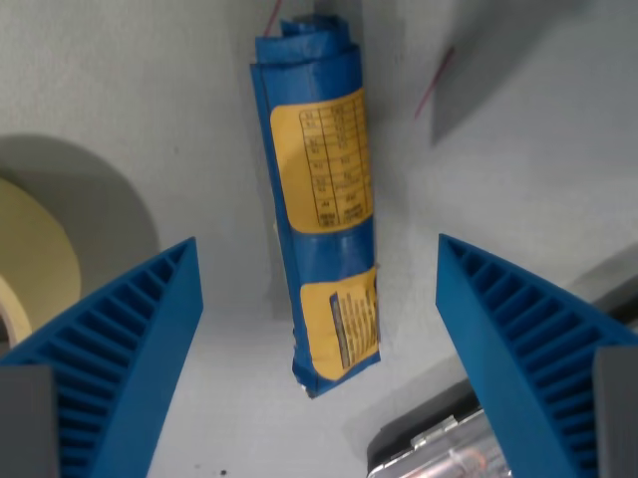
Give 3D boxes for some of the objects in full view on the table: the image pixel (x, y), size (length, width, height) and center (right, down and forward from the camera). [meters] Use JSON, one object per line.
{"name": "blue yellow wrapped packet", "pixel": [307, 80], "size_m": [0.147, 0.039, 0.031], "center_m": [0.002, -0.008, 0.240]}

